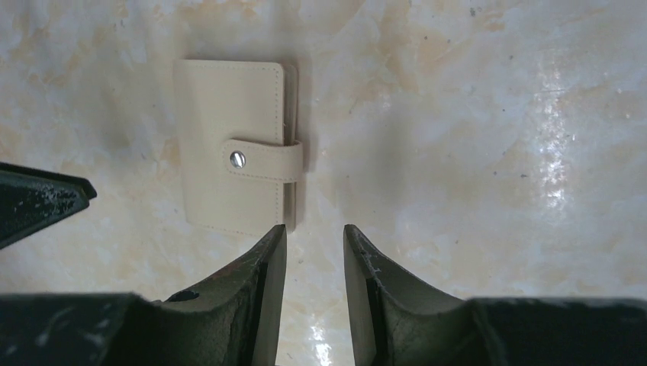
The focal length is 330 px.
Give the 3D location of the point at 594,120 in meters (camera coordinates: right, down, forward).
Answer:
(0.120, -0.029, 0.145)

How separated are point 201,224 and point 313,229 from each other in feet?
0.246

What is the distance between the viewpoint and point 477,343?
0.033 metres

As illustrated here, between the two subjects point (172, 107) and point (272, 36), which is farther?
point (172, 107)

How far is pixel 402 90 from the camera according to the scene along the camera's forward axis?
168 millimetres

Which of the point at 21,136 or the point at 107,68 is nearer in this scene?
the point at 107,68

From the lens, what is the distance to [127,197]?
0.848 ft

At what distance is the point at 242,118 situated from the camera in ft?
0.606

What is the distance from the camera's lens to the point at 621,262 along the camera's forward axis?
0.517 feet

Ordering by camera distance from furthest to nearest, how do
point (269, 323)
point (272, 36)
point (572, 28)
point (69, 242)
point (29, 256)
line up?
point (29, 256) → point (69, 242) → point (272, 36) → point (572, 28) → point (269, 323)

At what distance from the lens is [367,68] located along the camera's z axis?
0.170 meters

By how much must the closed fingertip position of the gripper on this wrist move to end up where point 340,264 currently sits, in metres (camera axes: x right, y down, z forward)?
(0.015, 0.030, 0.062)

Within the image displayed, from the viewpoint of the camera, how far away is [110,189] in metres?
0.262

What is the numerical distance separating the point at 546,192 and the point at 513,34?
0.076 meters

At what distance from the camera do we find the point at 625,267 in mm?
158

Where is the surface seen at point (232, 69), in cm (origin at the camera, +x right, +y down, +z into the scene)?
(-5.0, -6.3, 17.8)

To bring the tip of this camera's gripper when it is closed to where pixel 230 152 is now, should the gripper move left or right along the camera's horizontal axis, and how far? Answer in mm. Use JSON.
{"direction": "left", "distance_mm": 49}

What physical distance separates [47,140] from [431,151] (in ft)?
0.993

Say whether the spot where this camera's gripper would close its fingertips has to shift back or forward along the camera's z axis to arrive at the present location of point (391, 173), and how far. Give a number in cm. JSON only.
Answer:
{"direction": "forward", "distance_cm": 3.4}

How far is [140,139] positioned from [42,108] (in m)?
0.100

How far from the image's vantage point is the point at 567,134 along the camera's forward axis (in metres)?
0.150

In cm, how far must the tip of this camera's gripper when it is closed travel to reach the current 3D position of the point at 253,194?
6.1

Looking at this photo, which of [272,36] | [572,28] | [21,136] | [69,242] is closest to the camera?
[572,28]

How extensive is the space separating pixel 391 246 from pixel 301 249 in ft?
0.194

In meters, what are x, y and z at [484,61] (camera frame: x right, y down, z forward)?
(0.075, -0.058, 0.152)

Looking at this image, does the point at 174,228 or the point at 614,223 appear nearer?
the point at 614,223

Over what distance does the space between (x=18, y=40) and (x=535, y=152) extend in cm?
35.7
